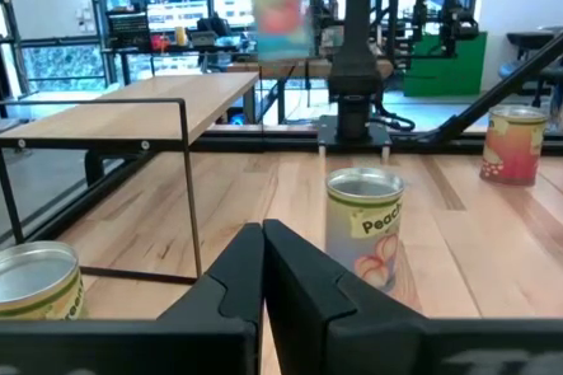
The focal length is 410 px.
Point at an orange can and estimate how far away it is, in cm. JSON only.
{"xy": [517, 122], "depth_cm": 53.5}
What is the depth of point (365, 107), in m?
0.714
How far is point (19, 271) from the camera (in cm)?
27.5
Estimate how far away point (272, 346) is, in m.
0.324
